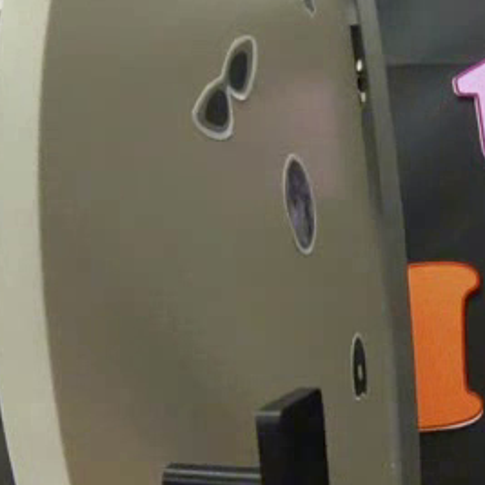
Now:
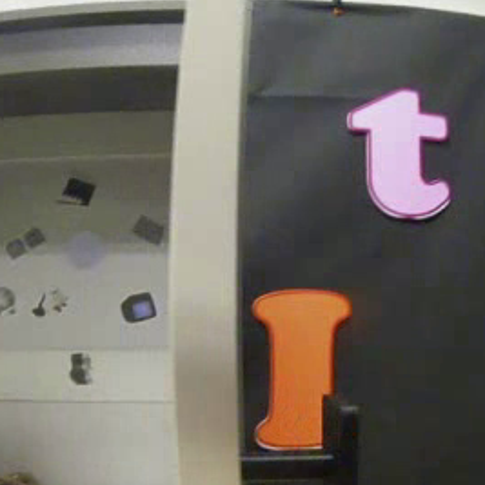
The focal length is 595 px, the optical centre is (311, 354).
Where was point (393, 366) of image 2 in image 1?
out of view
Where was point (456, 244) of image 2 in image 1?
out of view
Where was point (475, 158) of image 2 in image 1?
out of view
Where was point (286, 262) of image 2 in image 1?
[409, 236]
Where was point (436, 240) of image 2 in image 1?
out of view
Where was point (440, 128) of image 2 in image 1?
out of view
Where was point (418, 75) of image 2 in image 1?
out of view
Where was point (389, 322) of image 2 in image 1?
out of view
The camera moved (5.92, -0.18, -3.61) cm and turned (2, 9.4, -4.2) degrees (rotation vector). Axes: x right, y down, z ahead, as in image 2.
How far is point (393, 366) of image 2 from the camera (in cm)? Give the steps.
Match in image 1: out of view, so can't triangulate
Depth by eye ≈ 99.3 cm
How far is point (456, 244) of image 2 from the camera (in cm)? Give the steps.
Match in image 1: out of view, so can't triangulate
Depth by eye ≈ 100.4 cm
